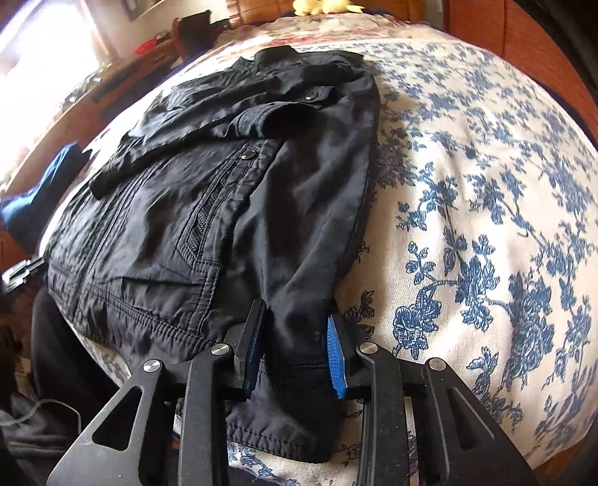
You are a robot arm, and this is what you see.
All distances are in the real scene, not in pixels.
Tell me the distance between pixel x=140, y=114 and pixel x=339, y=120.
66.4 cm
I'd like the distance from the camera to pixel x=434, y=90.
24.4 cm
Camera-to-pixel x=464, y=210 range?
13.1 cm
